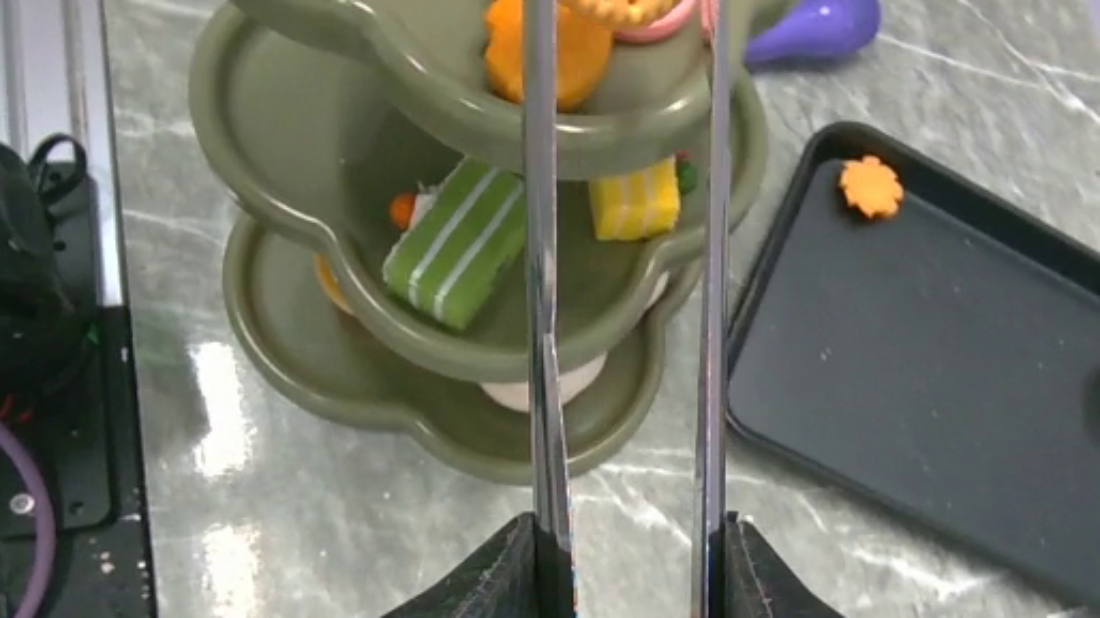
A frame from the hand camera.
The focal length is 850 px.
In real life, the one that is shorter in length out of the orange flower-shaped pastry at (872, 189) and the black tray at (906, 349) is the orange flower-shaped pastry.
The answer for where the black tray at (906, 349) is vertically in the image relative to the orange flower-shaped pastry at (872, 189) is down.
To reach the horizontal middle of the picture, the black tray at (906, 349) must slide left.
